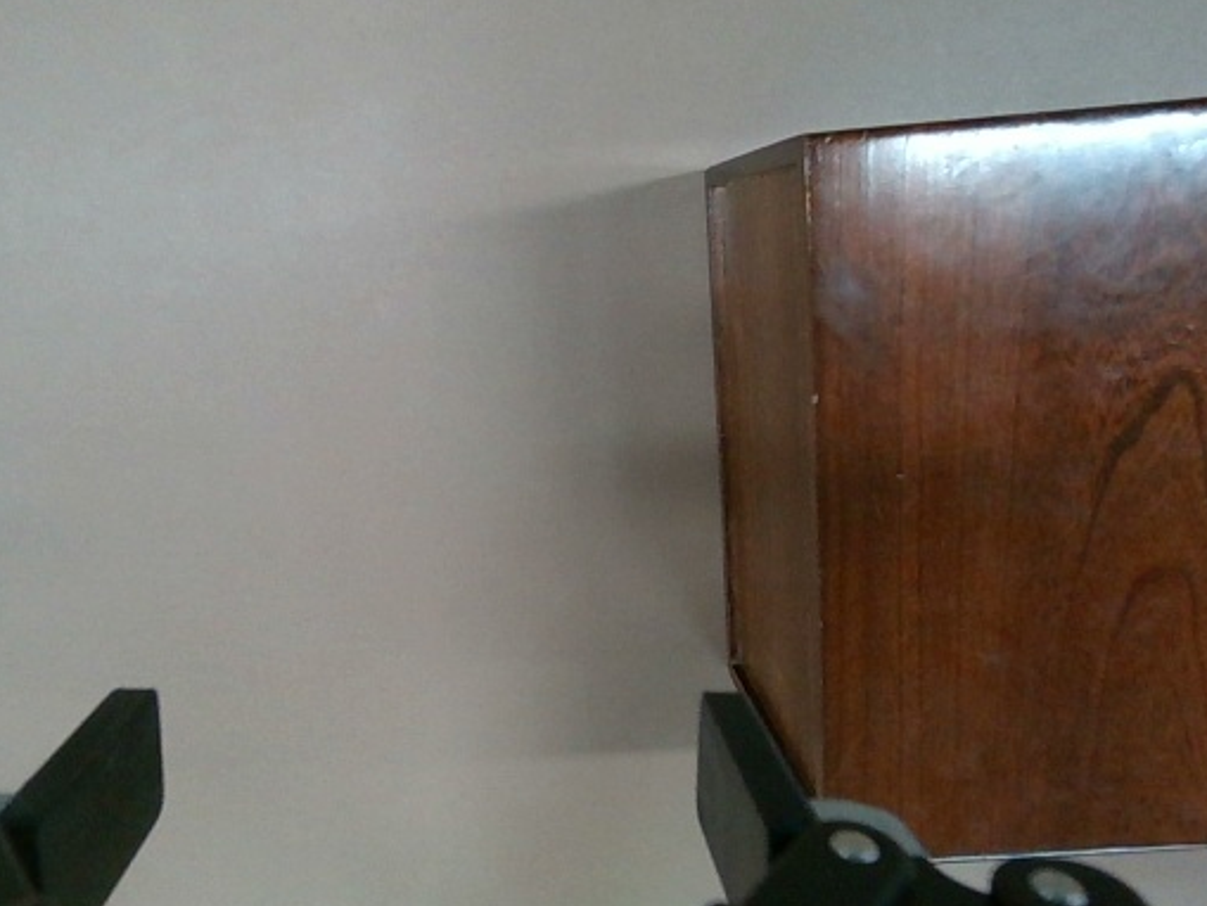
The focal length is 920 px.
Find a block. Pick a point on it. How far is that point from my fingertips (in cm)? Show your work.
Where the fingertips would meet: at (428, 742), depth: about 16.4 cm
Block: at (978, 318), depth: about 39.4 cm
Ahead = object depth - fingertip depth = 39.4 - 16.4 = 23.0 cm
Right of the fingertips: about 22.3 cm
Down from the fingertips: about -9.5 cm
Distance = sqrt(ahead^2 + right^2 + down^2) = sqrt(23.0^2 + 22.3^2 + (-9.5)^2) = 33.4 cm
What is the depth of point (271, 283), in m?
0.615
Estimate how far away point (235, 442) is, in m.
0.633
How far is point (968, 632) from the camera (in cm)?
41.7
